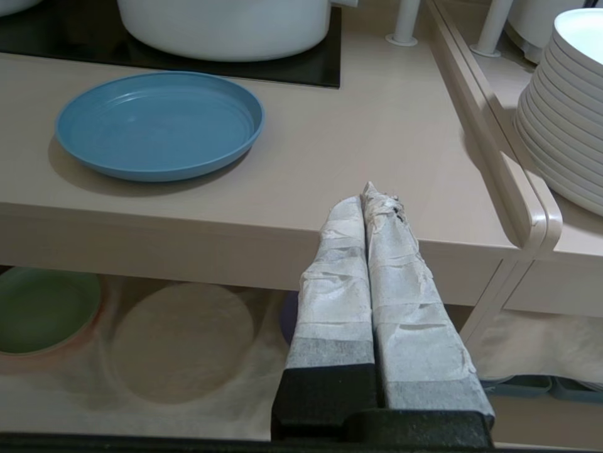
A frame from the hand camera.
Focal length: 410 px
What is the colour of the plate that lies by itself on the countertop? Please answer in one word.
Blue
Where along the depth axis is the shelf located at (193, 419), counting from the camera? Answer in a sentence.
It's about 67.2cm away.
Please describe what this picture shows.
A gripper with its fingers wrapped in whitish tape is held in front of a pale countertop that holds a plate, a large white pot on a dark surface and a stack of white dishes, with more dishware visible below.
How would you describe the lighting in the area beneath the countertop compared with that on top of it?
The area beneath the countertop is dimmer than the surface on top.
